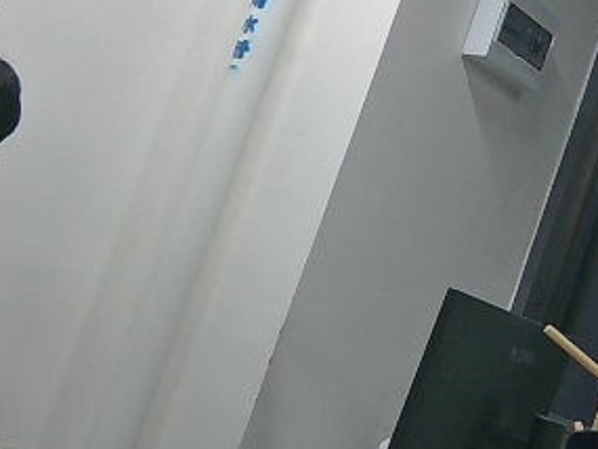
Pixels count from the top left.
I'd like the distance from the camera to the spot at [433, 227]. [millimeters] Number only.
2827
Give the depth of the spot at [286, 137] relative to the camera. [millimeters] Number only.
2669
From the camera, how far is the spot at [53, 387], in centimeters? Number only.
276.5
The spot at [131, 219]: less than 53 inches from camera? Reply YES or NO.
NO.
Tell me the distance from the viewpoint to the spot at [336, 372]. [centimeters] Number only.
269.0
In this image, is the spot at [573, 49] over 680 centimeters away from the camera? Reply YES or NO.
NO.
